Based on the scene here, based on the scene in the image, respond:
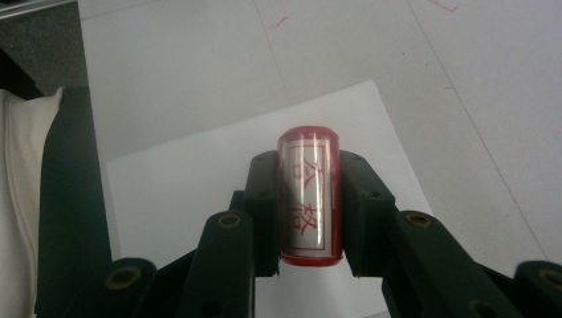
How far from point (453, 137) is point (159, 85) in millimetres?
165

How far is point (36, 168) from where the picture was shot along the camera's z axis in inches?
8.80

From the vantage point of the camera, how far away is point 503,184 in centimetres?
14.6

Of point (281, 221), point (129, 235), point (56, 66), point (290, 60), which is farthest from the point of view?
point (56, 66)

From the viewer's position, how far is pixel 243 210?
7.7 cm

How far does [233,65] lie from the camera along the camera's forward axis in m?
0.167

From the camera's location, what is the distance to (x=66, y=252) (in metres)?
0.174

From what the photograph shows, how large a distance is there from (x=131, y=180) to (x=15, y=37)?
3.228 ft

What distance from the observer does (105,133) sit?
0.155m

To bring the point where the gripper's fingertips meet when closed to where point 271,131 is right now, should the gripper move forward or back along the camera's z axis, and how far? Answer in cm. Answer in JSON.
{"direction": "forward", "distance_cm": 4.2}

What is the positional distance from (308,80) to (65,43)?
0.919 m

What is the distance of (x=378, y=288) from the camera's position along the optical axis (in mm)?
131

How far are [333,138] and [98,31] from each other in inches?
6.55

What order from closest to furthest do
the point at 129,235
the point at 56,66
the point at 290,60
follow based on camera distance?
the point at 129,235 → the point at 290,60 → the point at 56,66

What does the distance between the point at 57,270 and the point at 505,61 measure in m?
0.295

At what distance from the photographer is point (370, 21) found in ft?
0.577

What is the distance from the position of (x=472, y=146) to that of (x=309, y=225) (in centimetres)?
11.8

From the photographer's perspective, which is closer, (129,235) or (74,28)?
(129,235)

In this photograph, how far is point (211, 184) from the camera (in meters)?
0.146

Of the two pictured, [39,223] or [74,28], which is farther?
[74,28]

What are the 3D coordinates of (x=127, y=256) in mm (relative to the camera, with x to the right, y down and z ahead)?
(-73, 47, 137)

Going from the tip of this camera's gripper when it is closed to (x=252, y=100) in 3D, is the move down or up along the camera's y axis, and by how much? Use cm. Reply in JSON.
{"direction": "up", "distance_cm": 3.9}

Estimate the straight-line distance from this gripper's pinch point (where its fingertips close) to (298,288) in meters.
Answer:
0.056

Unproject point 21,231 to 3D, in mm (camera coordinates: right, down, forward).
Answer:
(-184, 52, 203)

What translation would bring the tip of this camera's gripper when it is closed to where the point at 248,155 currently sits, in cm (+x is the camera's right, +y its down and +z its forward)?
(-2.5, -0.8, 3.8)

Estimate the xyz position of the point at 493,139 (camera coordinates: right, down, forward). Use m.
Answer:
(0.114, -0.010, 0.153)
